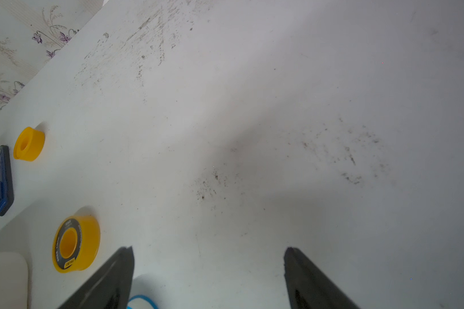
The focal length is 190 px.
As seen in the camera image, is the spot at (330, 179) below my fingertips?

no

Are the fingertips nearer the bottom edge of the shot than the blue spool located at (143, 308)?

no

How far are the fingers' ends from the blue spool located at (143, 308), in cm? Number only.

10.9

